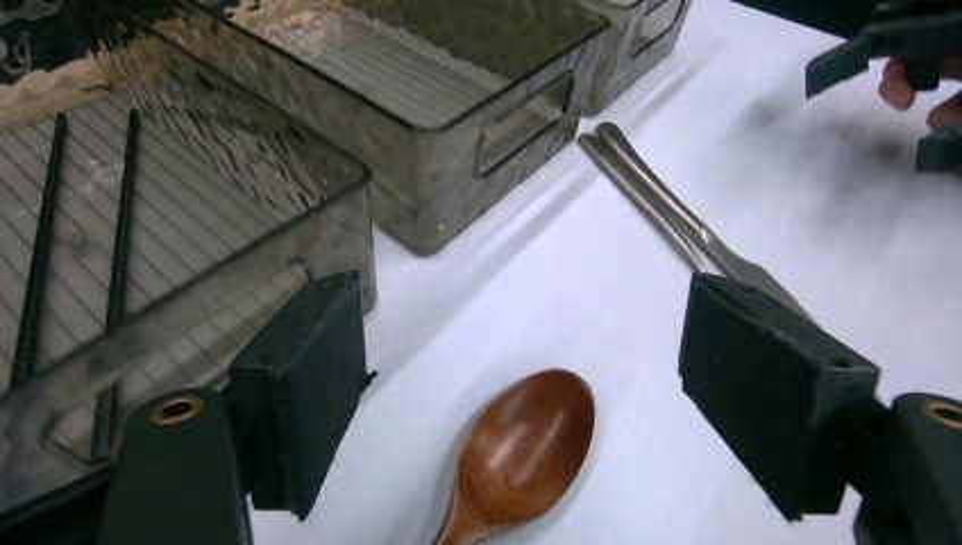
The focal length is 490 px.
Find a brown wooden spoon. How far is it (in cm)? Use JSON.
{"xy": [529, 437], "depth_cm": 18.3}
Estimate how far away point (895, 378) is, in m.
0.23
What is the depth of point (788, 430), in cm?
7.2
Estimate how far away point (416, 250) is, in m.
0.25
